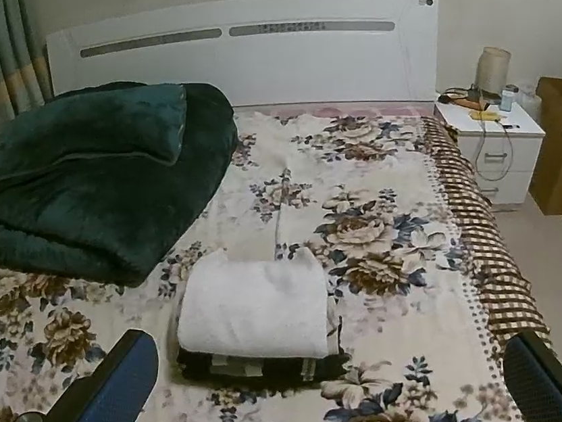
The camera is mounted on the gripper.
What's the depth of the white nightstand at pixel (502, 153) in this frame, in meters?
1.695 m
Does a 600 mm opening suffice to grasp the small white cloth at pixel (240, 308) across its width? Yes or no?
yes
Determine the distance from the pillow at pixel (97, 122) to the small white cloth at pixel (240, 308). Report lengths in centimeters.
82.3 cm
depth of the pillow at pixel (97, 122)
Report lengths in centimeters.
110.6 cm
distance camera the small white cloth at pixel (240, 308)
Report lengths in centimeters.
69.1 cm
